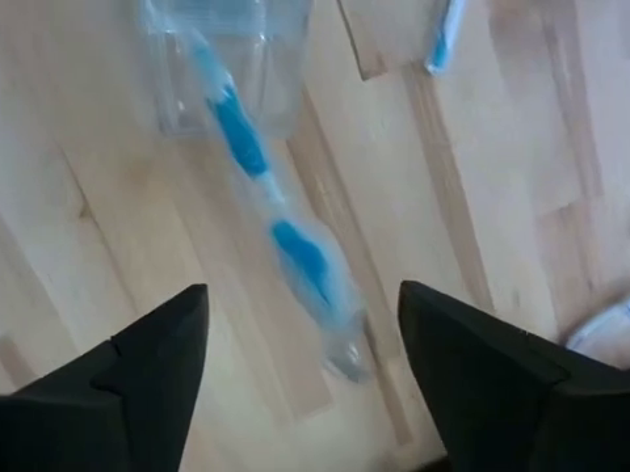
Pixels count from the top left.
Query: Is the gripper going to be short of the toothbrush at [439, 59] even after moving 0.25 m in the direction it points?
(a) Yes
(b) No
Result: (b) No
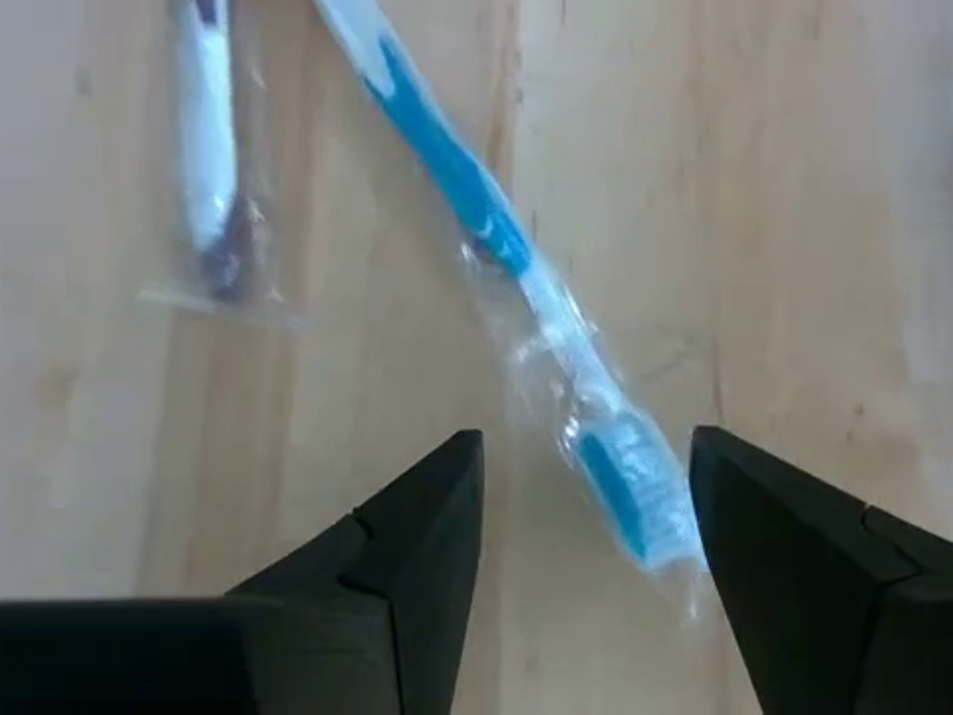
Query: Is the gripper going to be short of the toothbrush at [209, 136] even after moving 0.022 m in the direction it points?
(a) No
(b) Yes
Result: (b) Yes
